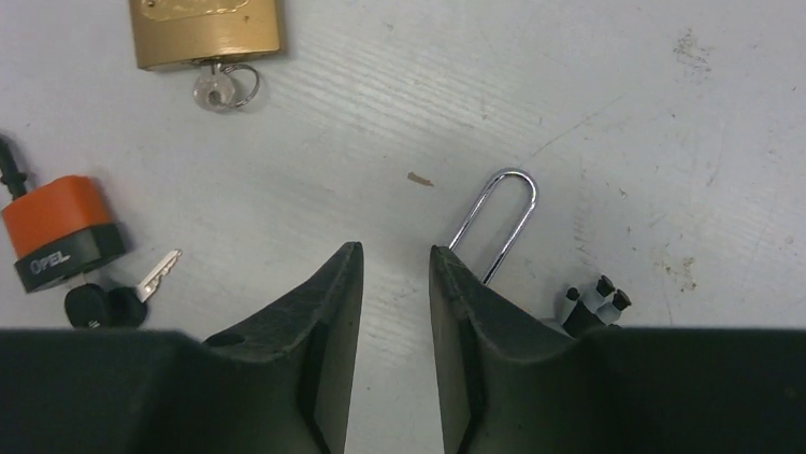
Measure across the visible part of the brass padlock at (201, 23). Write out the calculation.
True size ≈ 6.6 cm
Edges: (134, 31), (279, 16)
Size in the image = √((279 − 134)² + (31 − 16)²) = 146 px
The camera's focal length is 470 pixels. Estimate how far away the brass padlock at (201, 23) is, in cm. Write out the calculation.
Depth = focal length × true size / size in the image = 470 × 6.6 / 146 = 21.2 cm
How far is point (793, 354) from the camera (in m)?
0.033
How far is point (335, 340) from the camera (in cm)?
9.3
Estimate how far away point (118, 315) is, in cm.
22.0
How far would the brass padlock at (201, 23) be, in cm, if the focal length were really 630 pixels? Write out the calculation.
Depth = focal length × true size / size in the image = 630 × 6.6 / 146 = 28.5 cm
